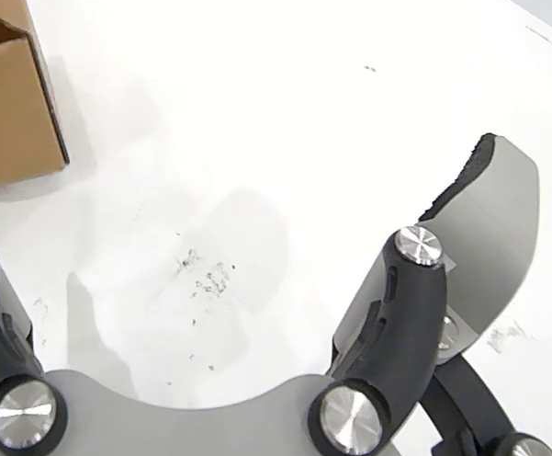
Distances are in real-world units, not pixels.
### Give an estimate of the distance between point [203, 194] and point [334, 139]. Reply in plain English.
The distance from point [203, 194] to point [334, 139] is 8.3cm.

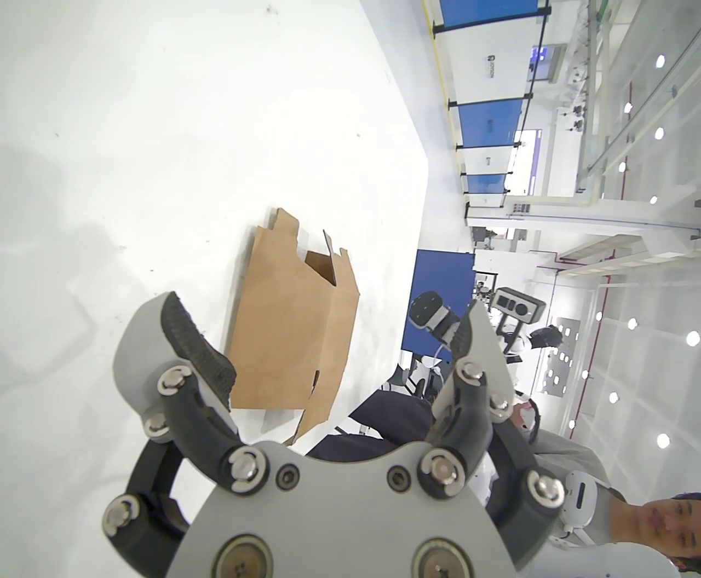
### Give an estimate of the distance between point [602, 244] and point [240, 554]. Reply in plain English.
The distance from point [602, 244] to point [240, 554] is 740.4cm.

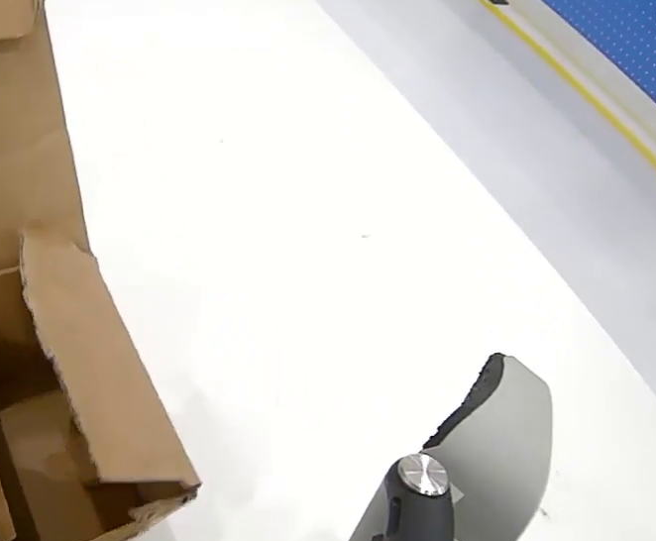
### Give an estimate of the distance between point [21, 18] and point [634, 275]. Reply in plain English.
The distance from point [21, 18] to point [634, 275] is 205.3cm.

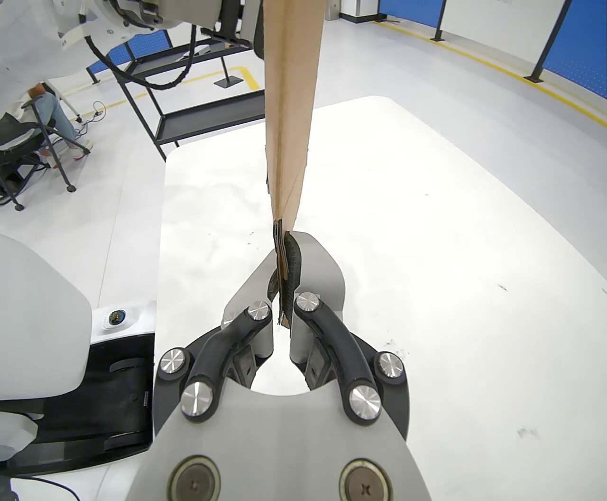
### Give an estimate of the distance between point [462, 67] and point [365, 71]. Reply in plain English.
The distance from point [462, 67] to point [365, 71] is 100.0cm.

